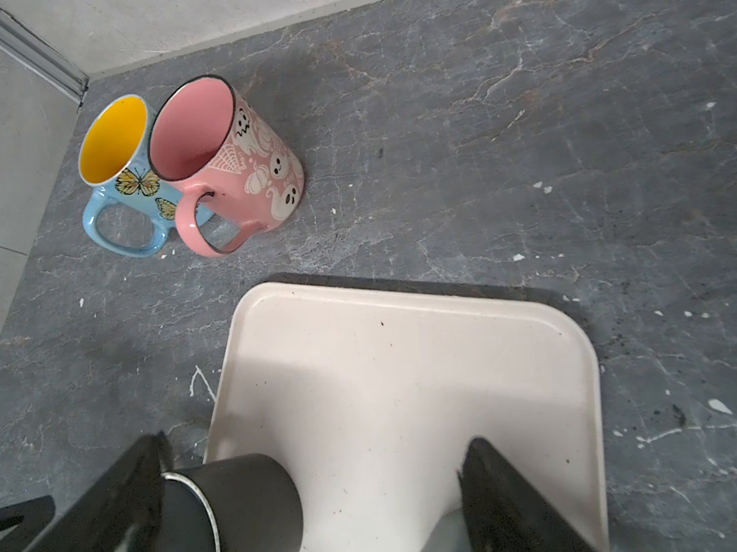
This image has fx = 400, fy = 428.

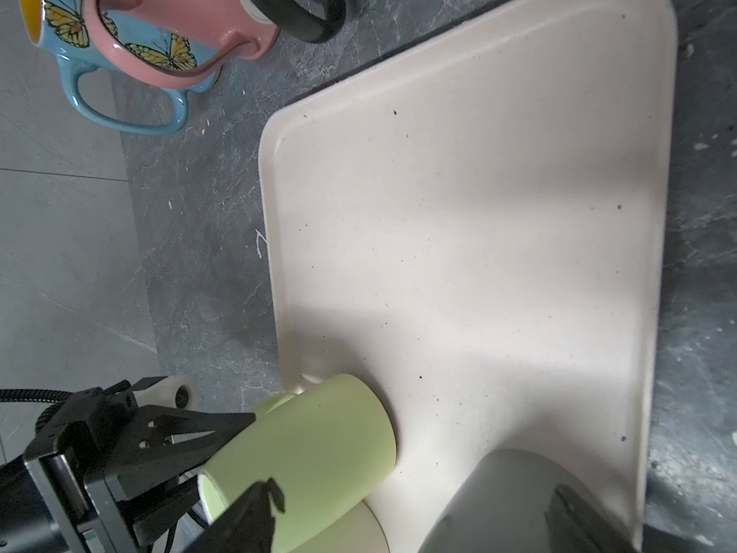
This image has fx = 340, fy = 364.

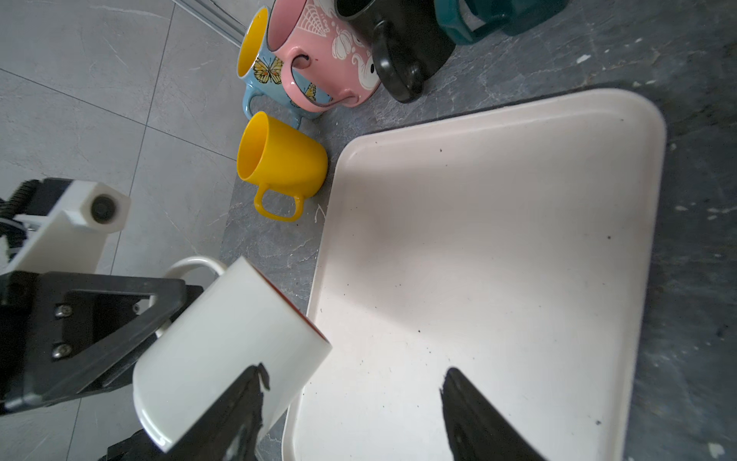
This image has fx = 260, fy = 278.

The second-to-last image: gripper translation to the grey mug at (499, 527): Right 3.9 cm, down 5.7 cm, forward 2.8 cm
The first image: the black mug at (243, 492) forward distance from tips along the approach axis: 9.3 cm
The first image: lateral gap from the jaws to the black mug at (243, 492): Left 4.1 cm
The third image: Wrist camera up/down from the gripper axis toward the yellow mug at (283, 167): Up
